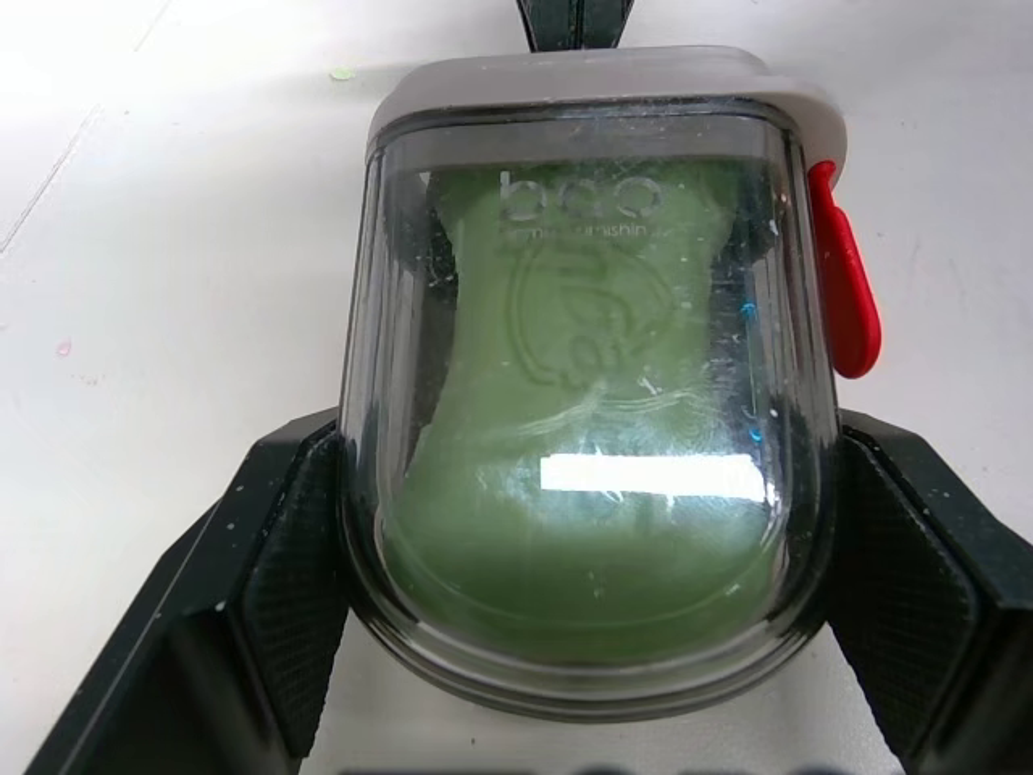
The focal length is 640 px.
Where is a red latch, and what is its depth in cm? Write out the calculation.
Pixel: (856, 330)
Edges: (825, 161), (862, 374)
Apparent span = sqrt((862 - 825)^2 + (374 - 161)^2) = 216 px
True span ≈ 3.1 cm
Depth = focal length * true span / apparent span = 640 * 3.1 / 216 = 9.2 cm
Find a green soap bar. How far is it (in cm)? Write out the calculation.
Pixel: (578, 375)
Edges: (565, 165), (583, 662)
Apparent span = sqrt((583 - 565)^2 + (662 - 165)^2) = 497 px
True span ≈ 6.1 cm
Depth = focal length * true span / apparent span = 640 * 6.1 / 497 = 7.9 cm
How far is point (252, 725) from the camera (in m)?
0.06
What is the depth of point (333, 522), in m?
0.08
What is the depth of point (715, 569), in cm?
6.9
